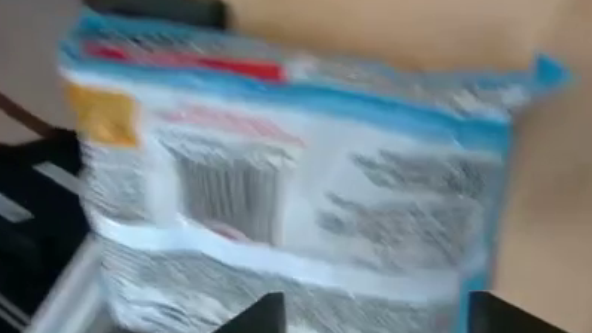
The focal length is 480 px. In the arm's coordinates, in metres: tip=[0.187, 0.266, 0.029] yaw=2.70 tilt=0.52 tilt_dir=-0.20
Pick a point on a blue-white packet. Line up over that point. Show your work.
Blue-white packet: at (296, 240)
Where the gripper would land: (402, 287)
Gap right in the image ≈ -0.026 m
Gap up in the image ≈ 0.009 m
Image right, in the arm's axes = (cos(yaw), sin(yaw)) = (cos(2.70), sin(2.70)) = (-0.904, 0.427)
Image up, in the arm's axes = (-sin(yaw), cos(yaw)) = (-0.427, -0.904)
Move = gap right × image right + gap up × image up = -0.026 × (-0.904, 0.427) + 0.009 × (-0.427, -0.904) = (0.020, -0.019) m
Target = tip + move = (0.187, 0.266) + (0.020, -0.019) = (0.207, 0.247) m
Length of the move = √(0.020² + (-0.019)²) = 0.028 m
Lined up to begin with (within 0.02 m)? 0.028 ≥ 0.02, so no
